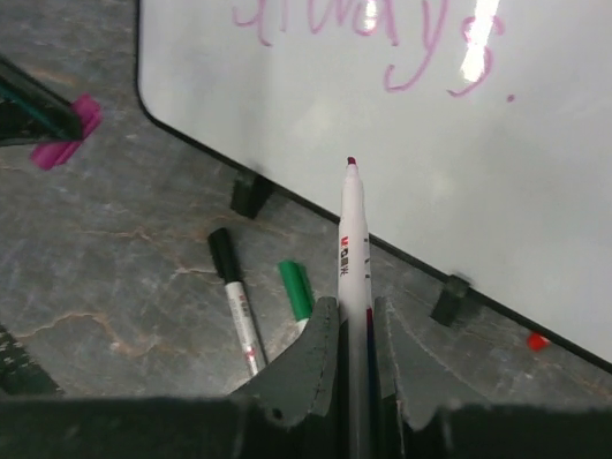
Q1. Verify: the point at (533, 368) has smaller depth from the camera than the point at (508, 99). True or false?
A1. False

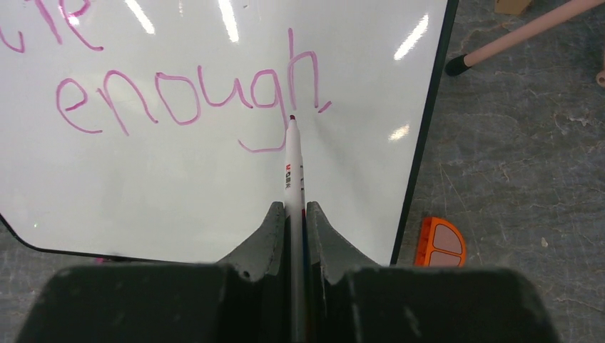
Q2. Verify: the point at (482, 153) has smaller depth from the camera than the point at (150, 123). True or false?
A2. False

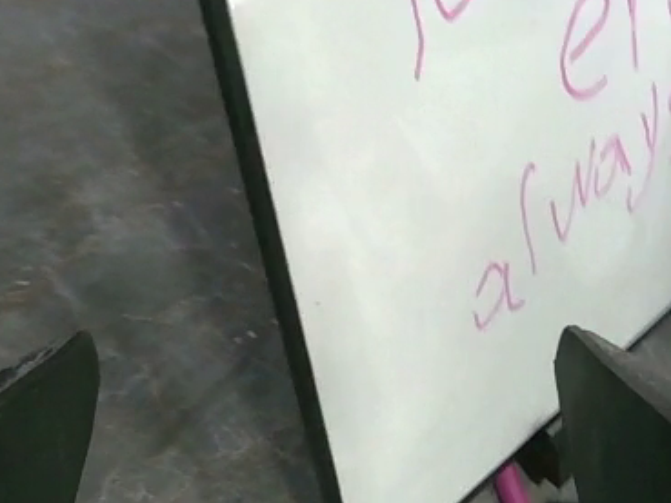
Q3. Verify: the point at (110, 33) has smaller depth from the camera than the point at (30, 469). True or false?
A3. False

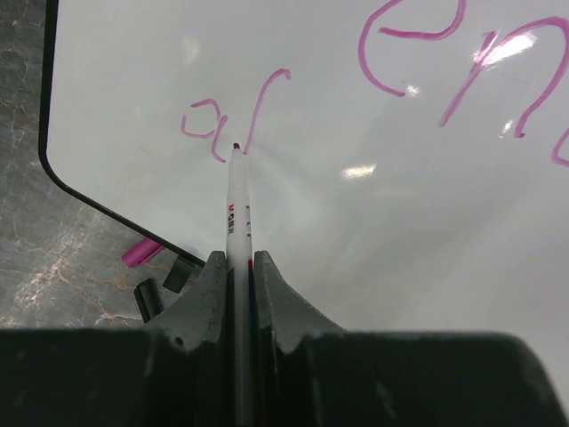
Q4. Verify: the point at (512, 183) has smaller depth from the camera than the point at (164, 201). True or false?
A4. True

